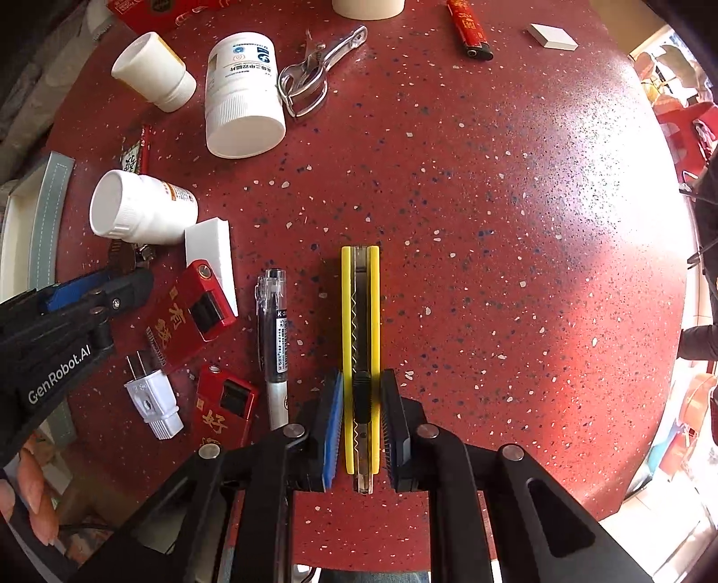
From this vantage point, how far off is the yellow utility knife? 11.9 centimeters.
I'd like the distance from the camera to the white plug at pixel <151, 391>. 12.5 centimeters.
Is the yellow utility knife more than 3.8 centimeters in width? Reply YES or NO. NO.
